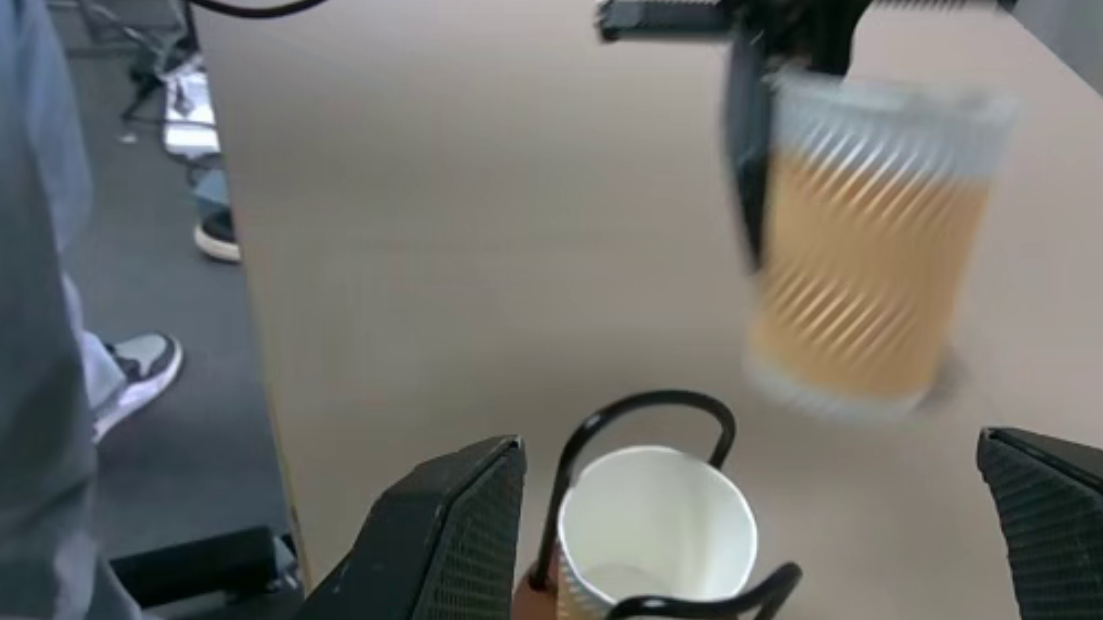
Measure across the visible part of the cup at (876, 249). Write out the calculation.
Physical size ≈ 5.9 cm
Endpoints: (762, 233), (967, 263)
Apparent size = sqrt((967 - 762)^2 + (263 - 233)^2) = 207 px
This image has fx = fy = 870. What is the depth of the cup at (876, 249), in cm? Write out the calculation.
Depth = focal length * physical size / apparent size = 870 * 5.9 / 207 = 24.8 cm
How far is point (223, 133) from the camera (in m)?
0.53
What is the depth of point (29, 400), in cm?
68.0
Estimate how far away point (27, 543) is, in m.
0.73
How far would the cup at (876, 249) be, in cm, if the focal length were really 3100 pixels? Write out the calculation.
Depth = focal length * physical size / apparent size = 3100 * 5.9 / 207 = 88.4 cm
